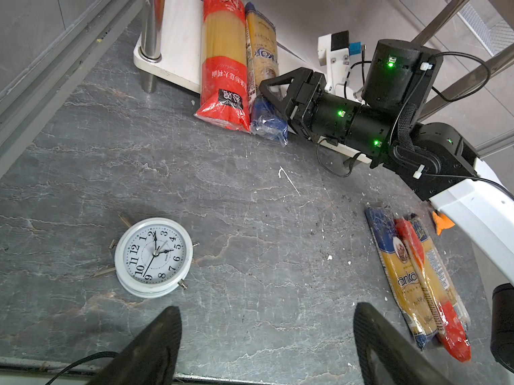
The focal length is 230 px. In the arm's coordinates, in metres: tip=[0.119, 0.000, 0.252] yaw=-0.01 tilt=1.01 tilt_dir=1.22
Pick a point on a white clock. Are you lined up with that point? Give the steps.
White clock: pixel (153, 254)
Where the gripper would land, going straight down: (175, 316)
Error right in the image ≈ -0.041 m
Error up in the image ≈ 0.061 m
Image right, in the arm's axes = (cos(yaw), sin(yaw)) = (cos(-0.01), sin(-0.01)) = (1.000, -0.010)
Image up, in the arm's axes = (-sin(yaw), cos(yaw)) = (0.010, 1.000)
Move = error right × image right + error up × image up = -0.041 × (1.000, -0.010) + 0.061 × (0.010, 1.000) = (-0.040, 0.061) m
New position = tip + move = (0.119, 0.000) + (-0.040, 0.061) = (0.079, 0.061) m
Distance to move = √((-0.040)² + 0.061²) = 0.073 m
Lined up (within 0.02 m)? 0.073 ≥ 0.02, so no
